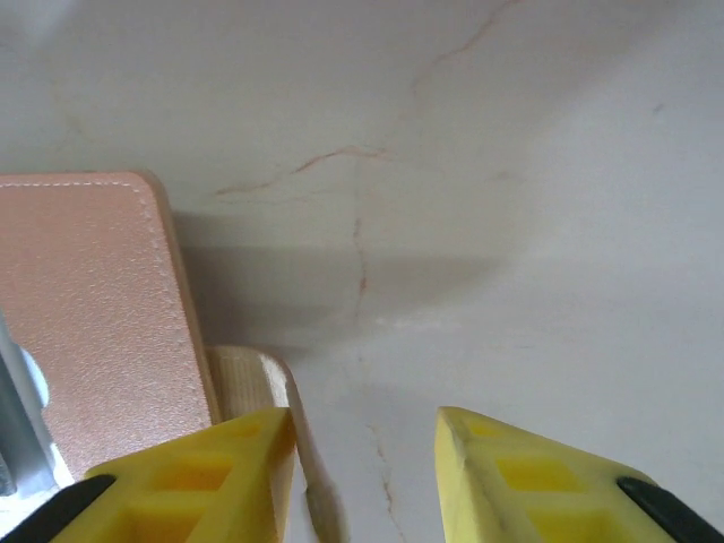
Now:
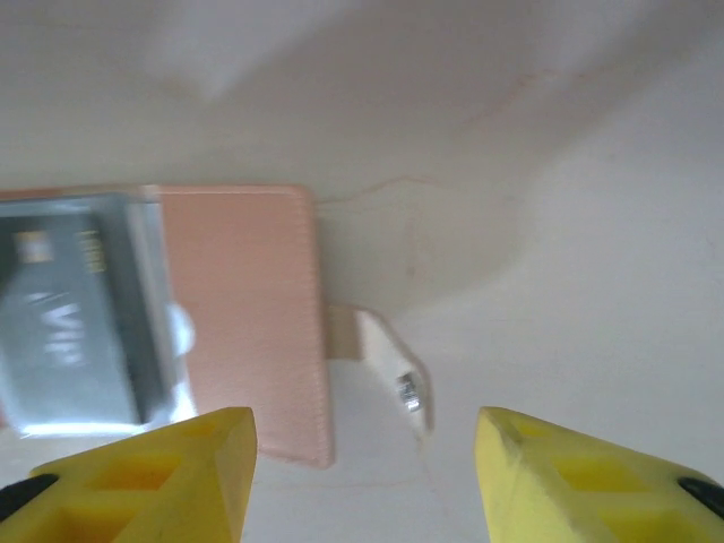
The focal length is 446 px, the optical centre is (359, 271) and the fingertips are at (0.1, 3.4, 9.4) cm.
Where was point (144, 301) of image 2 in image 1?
out of view
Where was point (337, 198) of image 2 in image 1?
[243, 184]
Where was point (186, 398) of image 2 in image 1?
[61, 460]
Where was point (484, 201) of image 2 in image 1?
[464, 181]
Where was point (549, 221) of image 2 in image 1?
[560, 206]
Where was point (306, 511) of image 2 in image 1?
out of view
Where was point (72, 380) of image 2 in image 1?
out of view
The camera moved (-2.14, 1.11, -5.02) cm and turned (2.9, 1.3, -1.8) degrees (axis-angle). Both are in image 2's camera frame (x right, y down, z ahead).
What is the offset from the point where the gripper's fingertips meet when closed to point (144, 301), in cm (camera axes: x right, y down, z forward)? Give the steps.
Same point in image 1: out of view, so can't triangulate
Estimated depth ≈ 16.6 cm
Right of the camera = (x - centre x) × depth / focal length = (144 - 359) × 16.6 / 446 = -8.0 cm
Down from the camera = (y - centre y) × depth / focal length = (301 - 271) × 16.6 / 446 = 1.1 cm
Offset = (right, down, depth) - fingertips = (-8.0, 1.1, 16.6) - (0.1, 3.4, 9.4) = (-8.1, -2.3, 7.2) cm
Would the fingertips close on that exact spot? no
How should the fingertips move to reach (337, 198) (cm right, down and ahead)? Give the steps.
Same point in image 1: (243, 184)
Lens distortion: small
Without the rotation = (243, 184) rotated by (-2.9, -1.3, 1.8) degrees = (236, 203)
Shift in x = 236 - 337 = -101 px
Pixels from centre = 236 - 359 = -123 px
Depth = (focal length × move right - pixels from centre × move ahead) / shift = (446 × (-2.14) - (-123) × (-5.02)) / (-101) = (-954.44 - 617.46) / (-101) = -1571.9 / (-101) = 15.6 cm
Right of the camera = (x - centre x) × depth / focal length = (337 - 359) × 15.6 / 446 = -0.8 cm
Down from the camera = (y - centre y) × depth / focal length = (198 - 271) × 15.6 / 446 = -2.6 cm
Offset = (right, down, depth) - fingertips = (-0.8, -2.6, 15.6) - (0.1, 3.4, 9.4) = (-0.9, -6.0, 6.2) cm
Would the fingertips close on that exact spot? no
